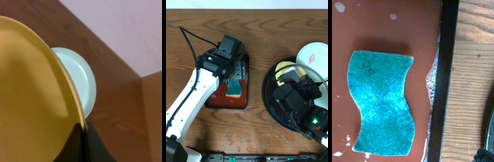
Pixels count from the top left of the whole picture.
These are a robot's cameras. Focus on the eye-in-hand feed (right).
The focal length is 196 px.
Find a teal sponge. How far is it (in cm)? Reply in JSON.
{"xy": [382, 104], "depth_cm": 21.4}
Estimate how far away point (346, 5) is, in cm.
22.4
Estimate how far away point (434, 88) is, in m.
0.24
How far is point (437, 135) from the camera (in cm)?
23.3
